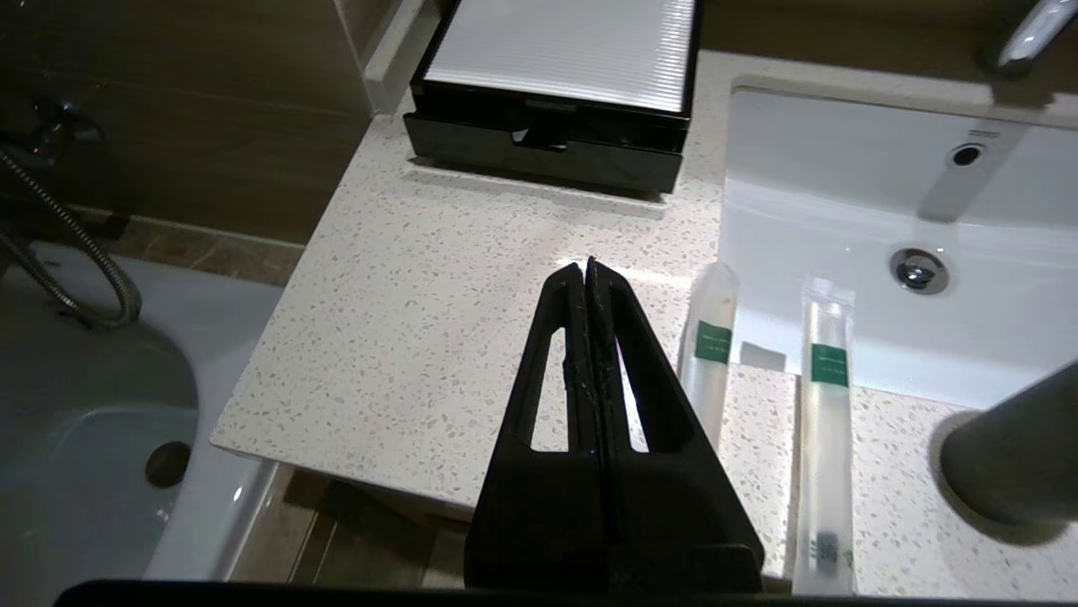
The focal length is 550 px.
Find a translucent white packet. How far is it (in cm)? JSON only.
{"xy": [825, 504], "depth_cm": 31.1}
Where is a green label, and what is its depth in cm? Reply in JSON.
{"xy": [712, 335], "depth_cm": 37.1}
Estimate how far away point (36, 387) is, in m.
1.00
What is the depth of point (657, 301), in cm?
39.8
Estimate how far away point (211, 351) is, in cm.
65.0
